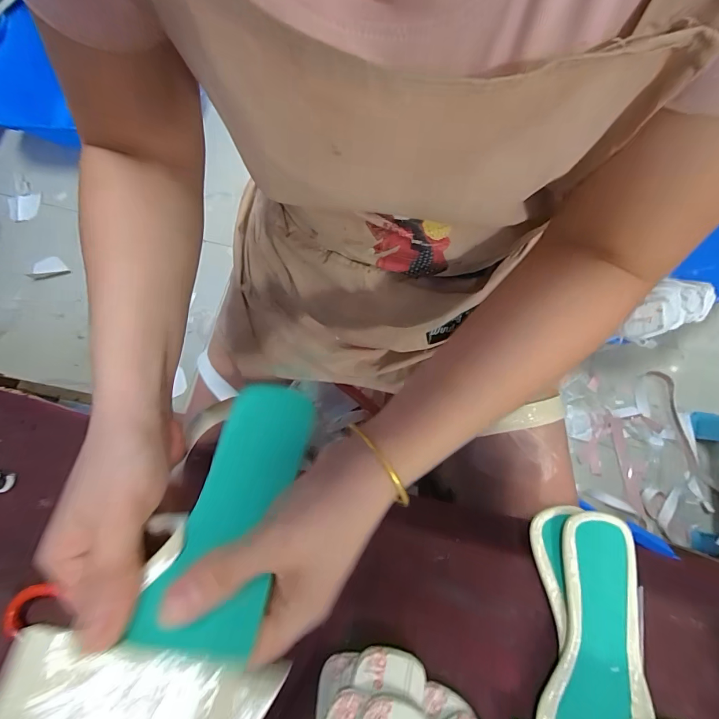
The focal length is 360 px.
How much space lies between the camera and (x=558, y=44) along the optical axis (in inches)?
4.90

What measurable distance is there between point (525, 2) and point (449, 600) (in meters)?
0.368

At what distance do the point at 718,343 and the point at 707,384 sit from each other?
13.4 cm

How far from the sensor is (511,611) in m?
0.299

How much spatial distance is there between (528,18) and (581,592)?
1.192 ft

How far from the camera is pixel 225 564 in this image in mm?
172

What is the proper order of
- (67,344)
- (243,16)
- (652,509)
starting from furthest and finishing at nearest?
(67,344)
(652,509)
(243,16)

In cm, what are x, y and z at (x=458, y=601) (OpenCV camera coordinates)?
(8.2, 20.2, 30.0)

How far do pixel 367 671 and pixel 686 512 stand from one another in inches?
43.28

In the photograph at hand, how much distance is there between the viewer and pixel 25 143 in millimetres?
1178

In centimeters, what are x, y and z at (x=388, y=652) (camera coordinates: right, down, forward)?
(2.2, 22.6, 27.7)

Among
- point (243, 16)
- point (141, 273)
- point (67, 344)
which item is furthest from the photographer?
point (67, 344)

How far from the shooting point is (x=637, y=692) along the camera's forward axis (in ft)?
0.886

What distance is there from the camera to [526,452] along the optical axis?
1.298ft

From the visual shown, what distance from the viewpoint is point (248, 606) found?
0.183 meters

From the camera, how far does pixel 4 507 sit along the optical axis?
0.332 meters

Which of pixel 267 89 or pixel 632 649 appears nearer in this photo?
pixel 267 89

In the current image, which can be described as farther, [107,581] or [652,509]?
[652,509]

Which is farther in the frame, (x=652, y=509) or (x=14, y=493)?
(x=652, y=509)

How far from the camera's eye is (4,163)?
3.903 feet

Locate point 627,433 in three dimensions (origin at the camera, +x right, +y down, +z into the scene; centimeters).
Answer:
(72.2, 19.8, 96.4)

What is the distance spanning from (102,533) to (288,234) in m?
0.274

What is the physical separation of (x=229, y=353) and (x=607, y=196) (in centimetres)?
42.5
